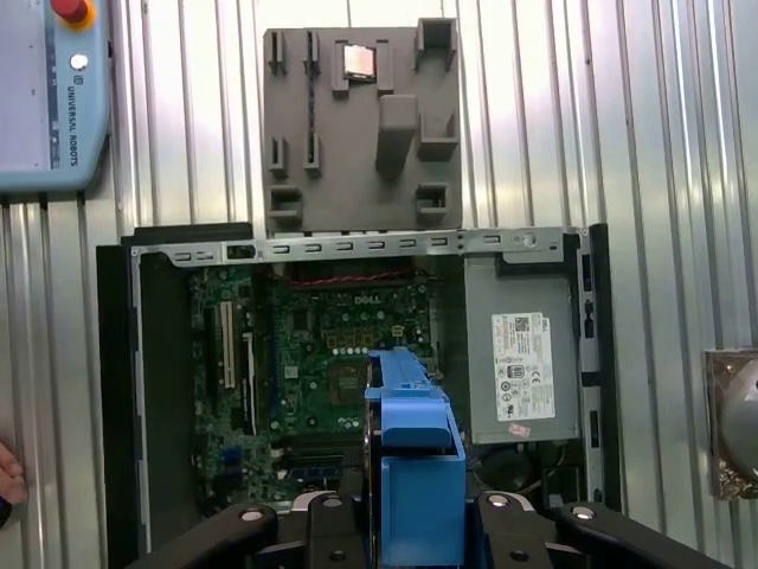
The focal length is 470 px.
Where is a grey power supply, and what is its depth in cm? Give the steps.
Position in the image: (521, 362)
Endpoints: (520, 277), (527, 440)
Size in pixels = sqrt((527 - 520)^2 + (440 - 277)^2) = 163 px
Actual size ≈ 11.9 cm
Depth = focal length * actual size / size in pixels = 470 * 11.9 / 163 = 34.3 cm
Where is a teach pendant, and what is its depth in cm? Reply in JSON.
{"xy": [52, 94], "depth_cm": 46.7}
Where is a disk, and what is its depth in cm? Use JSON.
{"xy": [418, 456], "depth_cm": 12.0}
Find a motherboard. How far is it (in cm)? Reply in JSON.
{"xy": [320, 357], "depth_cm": 47.9}
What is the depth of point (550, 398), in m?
0.342
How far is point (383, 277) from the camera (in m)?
0.342
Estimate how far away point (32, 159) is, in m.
0.466
